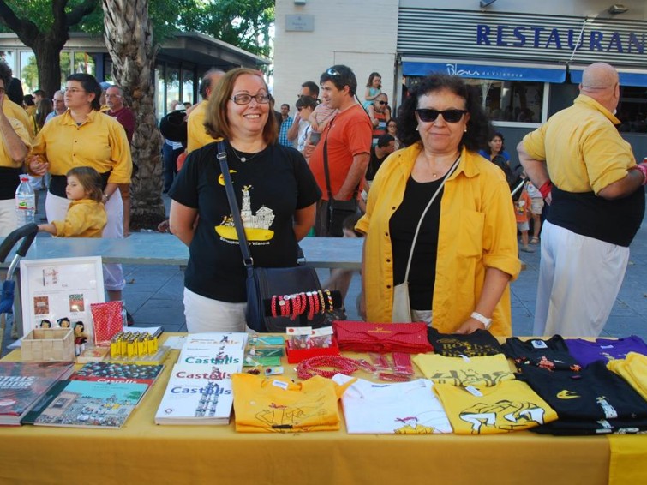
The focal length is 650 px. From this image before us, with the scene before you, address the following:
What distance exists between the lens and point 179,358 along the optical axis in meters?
2.38

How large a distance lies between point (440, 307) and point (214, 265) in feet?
3.39

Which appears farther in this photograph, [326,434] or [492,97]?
[492,97]

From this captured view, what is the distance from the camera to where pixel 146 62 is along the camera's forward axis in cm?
934

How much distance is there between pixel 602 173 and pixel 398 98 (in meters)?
12.6

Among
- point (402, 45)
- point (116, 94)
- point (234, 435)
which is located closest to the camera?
point (234, 435)

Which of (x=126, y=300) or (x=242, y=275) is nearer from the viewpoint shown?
(x=242, y=275)

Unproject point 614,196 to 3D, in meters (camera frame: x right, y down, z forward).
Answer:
(1.55, -0.24, 3.47)

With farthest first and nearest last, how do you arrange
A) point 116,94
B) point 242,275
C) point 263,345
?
point 116,94 → point 242,275 → point 263,345

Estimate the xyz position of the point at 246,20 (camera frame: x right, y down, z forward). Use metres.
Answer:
(-4.11, -11.84, 34.79)

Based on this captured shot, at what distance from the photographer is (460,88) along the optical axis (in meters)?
2.89

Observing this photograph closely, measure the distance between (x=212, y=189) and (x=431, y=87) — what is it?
42.2 inches

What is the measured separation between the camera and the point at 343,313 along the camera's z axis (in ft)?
9.07

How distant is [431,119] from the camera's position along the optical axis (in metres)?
2.85

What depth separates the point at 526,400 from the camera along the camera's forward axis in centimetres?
202

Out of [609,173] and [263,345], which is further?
[609,173]

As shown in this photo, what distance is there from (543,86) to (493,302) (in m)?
14.6

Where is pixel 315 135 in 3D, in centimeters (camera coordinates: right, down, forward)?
(-8, -117, 718)

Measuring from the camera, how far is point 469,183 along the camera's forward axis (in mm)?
2887

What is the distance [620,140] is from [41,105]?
36.7 ft

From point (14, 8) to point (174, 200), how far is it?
17.7m

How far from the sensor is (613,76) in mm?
3674

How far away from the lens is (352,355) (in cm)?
248
